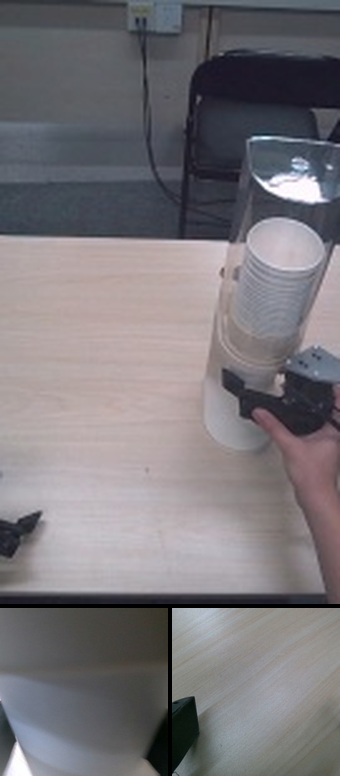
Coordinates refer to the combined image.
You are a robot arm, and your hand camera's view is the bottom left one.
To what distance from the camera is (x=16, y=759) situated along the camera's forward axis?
0.706 feet

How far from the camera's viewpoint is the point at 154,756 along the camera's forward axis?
0.086m

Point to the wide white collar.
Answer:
(56, 628)

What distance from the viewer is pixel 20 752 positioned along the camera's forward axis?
0.742ft

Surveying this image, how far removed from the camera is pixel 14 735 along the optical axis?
0.264ft

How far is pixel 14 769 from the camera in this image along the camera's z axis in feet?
0.671

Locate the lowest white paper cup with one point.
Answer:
(84,710)
